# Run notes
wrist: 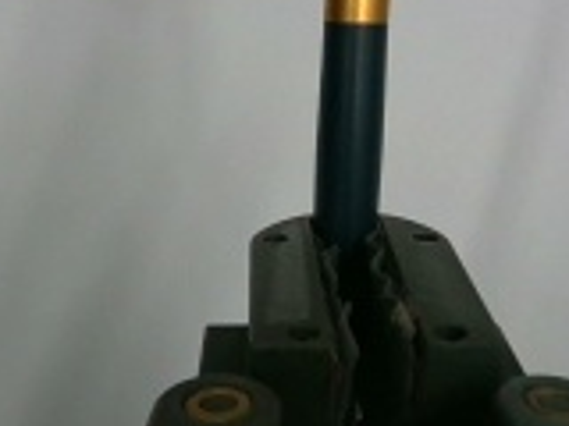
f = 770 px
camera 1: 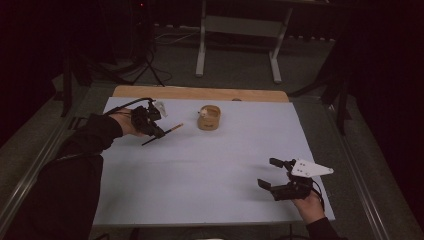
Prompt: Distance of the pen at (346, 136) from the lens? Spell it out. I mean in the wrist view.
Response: eighty-two millimetres

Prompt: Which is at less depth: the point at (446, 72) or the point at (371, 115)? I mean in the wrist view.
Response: the point at (371, 115)

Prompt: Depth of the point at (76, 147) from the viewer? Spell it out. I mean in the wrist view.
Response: two hundred seven millimetres

